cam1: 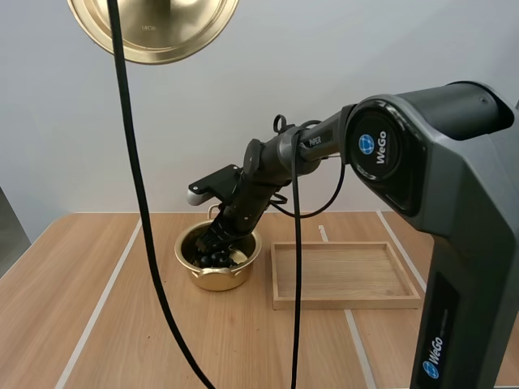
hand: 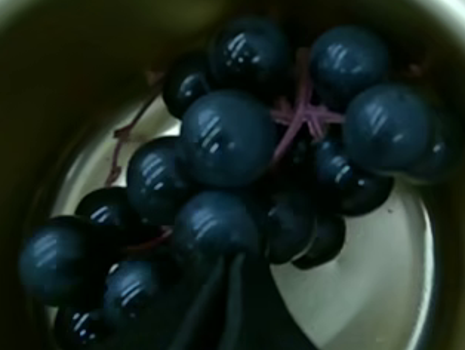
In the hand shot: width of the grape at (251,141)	21 mm
